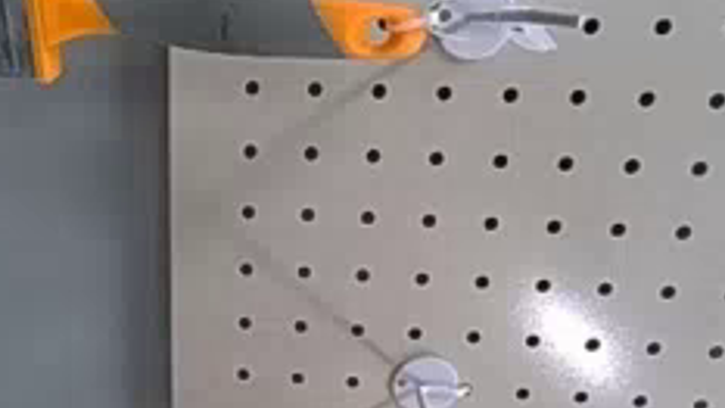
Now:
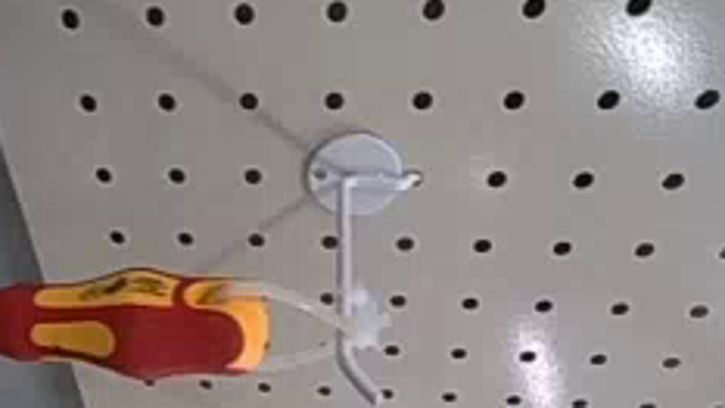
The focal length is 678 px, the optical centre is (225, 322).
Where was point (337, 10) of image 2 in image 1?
[422, 278]
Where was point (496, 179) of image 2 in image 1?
[522, 393]
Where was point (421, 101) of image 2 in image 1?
[472, 337]
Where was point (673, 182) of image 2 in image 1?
[640, 401]
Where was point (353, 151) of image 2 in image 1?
[426, 368]
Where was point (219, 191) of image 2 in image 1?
[326, 391]
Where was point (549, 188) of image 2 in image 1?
[558, 403]
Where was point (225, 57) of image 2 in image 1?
[347, 302]
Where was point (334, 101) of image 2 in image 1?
[415, 333]
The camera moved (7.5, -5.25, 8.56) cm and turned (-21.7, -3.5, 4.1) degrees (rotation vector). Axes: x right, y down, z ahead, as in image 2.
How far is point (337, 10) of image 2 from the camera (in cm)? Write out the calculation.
In image 1: (422, 278)
Lens distortion: small
Corrected for the turn = (422, 278) rotated by (21.7, 3.5, -4.1) degrees = (479, -23)
Shift in x = 479 − 337 = 142 px
Pixels from centre = 479 − 225 = 254 px
Depth = (focal length × move right − pixels from centre × move ahead) ÷ shift = (678 × 7.5 − 254 × 8.56) ÷ 142 = (5085 − 2174.24) ÷ 142 = 2910.76 ÷ 142 = 20.5 cm
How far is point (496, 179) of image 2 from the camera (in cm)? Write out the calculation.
In image 1: (522, 393)
Lens distortion: small
Corrected for the turn = (522, 393) rotated by (21.7, 3.5, -4.1) degrees = (581, 104)
Shift in x = 581 − 496 = 85 px
Pixels from centre = 581 − 225 = 356 px
Depth = (focal length × move right − pixels from centre × move ahead) ÷ shift = (678 × 7.5 − 356 × 8.56) ÷ 85 = (5085 − 3047.36) ÷ 85 = 2037.64 ÷ 85 = 24.0 cm
